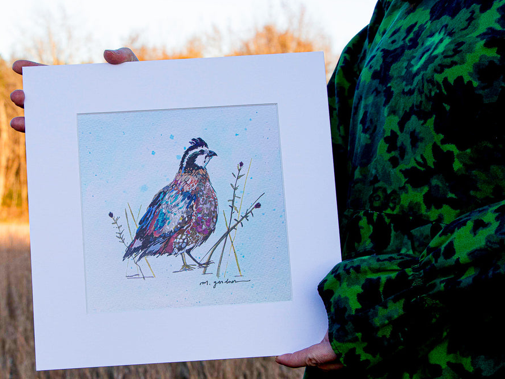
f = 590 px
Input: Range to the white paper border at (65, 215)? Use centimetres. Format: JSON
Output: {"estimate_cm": 60.1}
